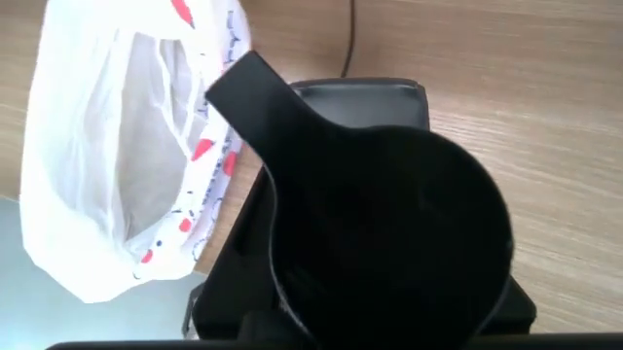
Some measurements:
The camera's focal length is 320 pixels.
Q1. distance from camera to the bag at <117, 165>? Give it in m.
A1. 0.399 m.

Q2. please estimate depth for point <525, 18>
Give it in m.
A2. 0.314 m.

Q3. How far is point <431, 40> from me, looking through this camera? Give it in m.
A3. 0.333 m.

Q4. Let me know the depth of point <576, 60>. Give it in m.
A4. 0.298 m.

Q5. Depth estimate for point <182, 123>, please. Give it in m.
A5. 0.387 m.

